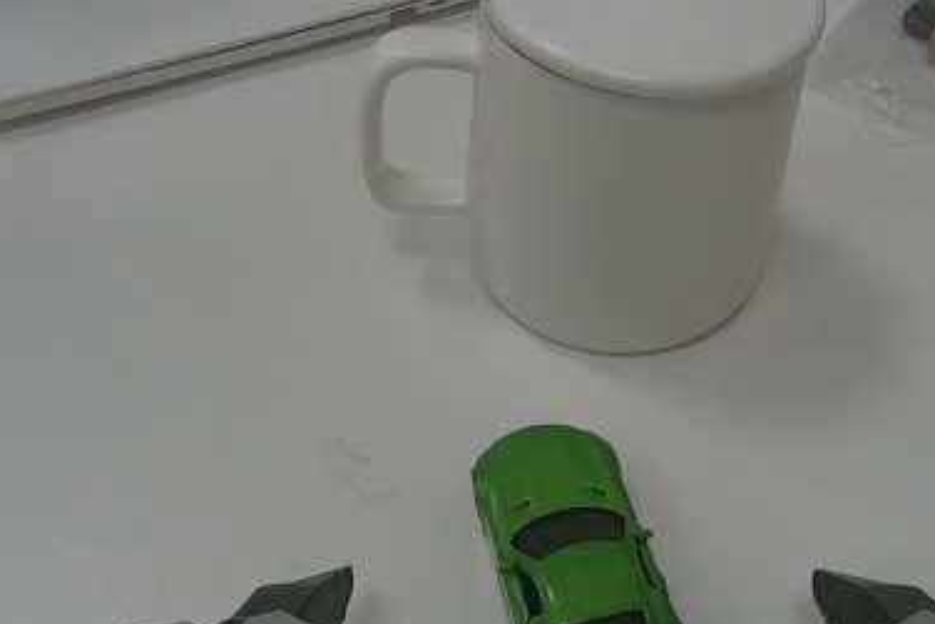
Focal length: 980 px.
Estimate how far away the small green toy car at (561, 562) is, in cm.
23.1
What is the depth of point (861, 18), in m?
0.391
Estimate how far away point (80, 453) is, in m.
0.262
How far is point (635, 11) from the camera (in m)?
0.231
